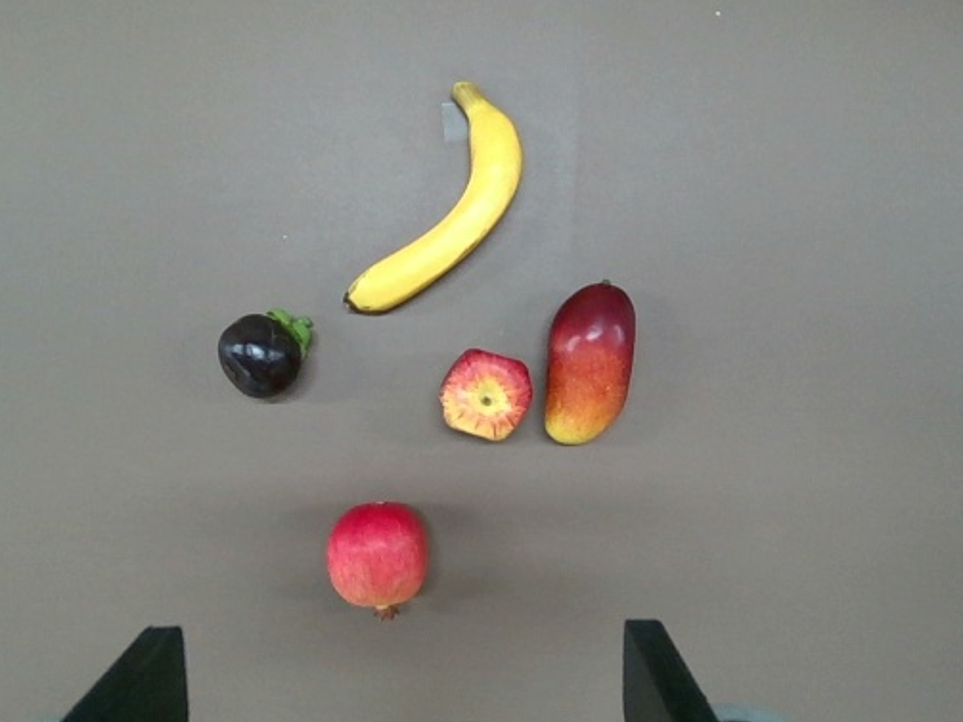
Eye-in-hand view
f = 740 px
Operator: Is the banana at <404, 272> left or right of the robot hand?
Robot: Left
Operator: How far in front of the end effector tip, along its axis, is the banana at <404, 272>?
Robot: Around 15.3 in
